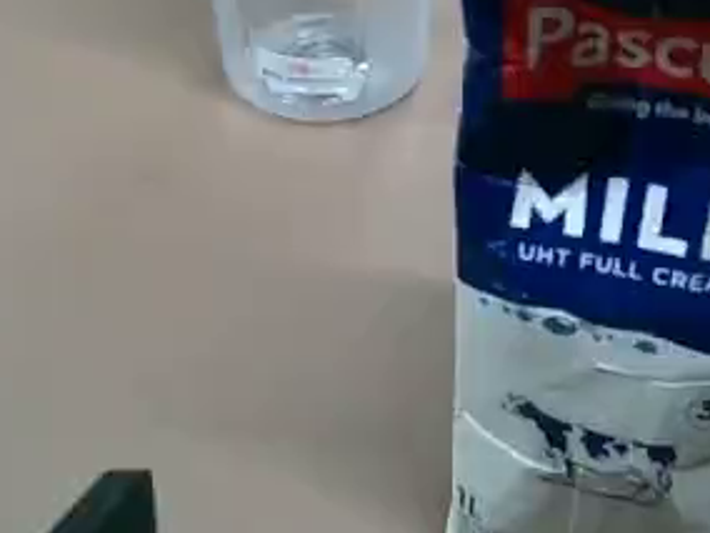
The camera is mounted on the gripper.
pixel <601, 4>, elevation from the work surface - 6.9 inches
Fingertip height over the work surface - 4.4 inches
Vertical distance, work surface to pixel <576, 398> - 3.5 inches
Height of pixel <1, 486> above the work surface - 0.0 inches
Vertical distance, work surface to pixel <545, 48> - 6.5 inches
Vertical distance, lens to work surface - 9.9 inches
